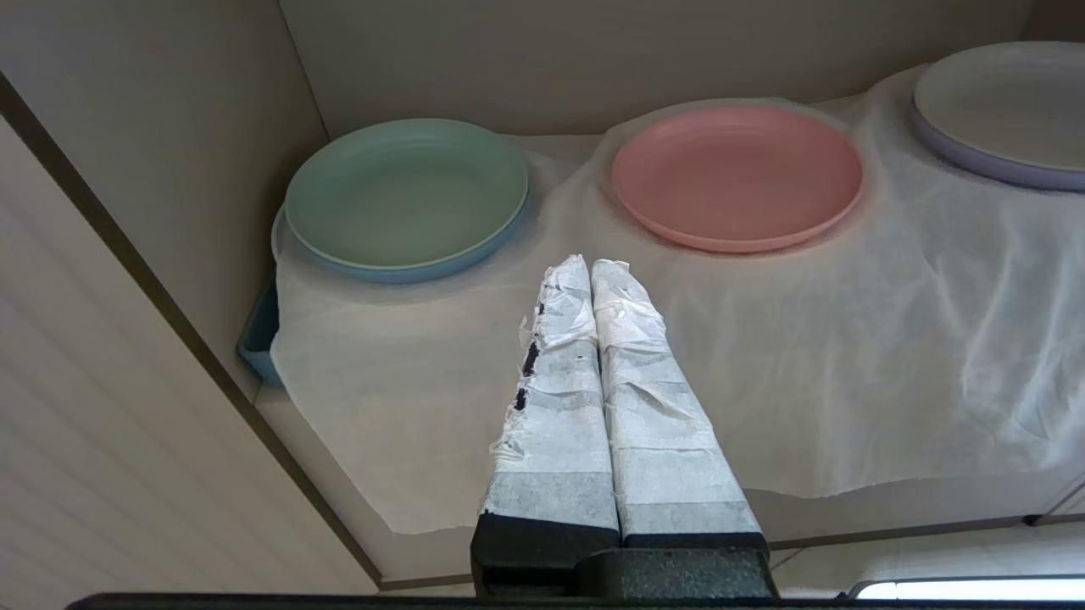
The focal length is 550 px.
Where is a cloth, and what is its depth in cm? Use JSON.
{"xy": [879, 346], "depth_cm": 41.3}
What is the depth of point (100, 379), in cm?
35.6
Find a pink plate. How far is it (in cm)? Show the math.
Pixel: (736, 176)
Endpoints: (612, 178), (862, 178)
Size in pixels = 862 - 612 = 250 px
Actual size ≈ 19.9 cm
Depth = focal length · actual size / size in pixels = 550 · 19.9 / 250 = 43.8 cm
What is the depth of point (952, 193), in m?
0.427
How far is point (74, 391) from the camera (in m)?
0.361
